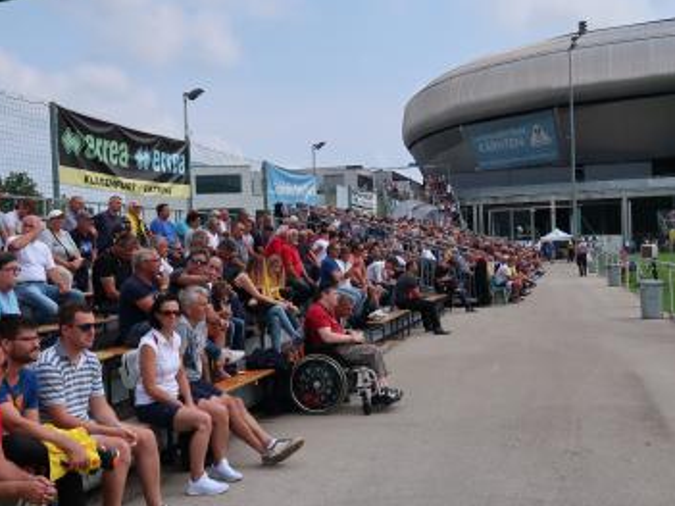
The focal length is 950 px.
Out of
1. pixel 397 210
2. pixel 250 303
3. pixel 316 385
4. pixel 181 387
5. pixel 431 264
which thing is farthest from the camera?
pixel 397 210

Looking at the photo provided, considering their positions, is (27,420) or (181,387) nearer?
(27,420)

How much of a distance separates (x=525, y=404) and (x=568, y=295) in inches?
752

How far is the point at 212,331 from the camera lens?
371 inches

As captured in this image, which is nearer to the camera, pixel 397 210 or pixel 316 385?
pixel 316 385

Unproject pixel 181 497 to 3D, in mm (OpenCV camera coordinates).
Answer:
(-1126, 1766, 6791)

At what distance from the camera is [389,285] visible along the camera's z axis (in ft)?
66.0

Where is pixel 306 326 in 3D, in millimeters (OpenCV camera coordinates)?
(-338, 802, 10363)

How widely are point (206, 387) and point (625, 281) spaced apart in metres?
26.4

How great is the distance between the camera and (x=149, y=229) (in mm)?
14347

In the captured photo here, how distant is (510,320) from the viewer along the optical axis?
2054 cm

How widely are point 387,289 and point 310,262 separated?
3.76 m

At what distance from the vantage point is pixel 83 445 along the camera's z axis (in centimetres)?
528

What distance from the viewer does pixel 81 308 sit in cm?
579

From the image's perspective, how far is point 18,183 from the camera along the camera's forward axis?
1305 centimetres

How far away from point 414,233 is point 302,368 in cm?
2377

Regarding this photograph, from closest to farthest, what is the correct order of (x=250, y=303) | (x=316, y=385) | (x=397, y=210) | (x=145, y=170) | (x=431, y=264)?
(x=316, y=385) → (x=250, y=303) → (x=145, y=170) → (x=431, y=264) → (x=397, y=210)

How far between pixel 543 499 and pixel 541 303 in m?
19.7

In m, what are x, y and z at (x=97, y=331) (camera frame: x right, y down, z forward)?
(-2.75, 0.90, 10.77)

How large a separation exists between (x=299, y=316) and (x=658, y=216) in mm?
67383

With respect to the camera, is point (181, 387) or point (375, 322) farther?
point (375, 322)

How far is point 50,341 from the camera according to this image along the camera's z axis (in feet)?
28.7

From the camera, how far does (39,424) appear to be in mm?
5228
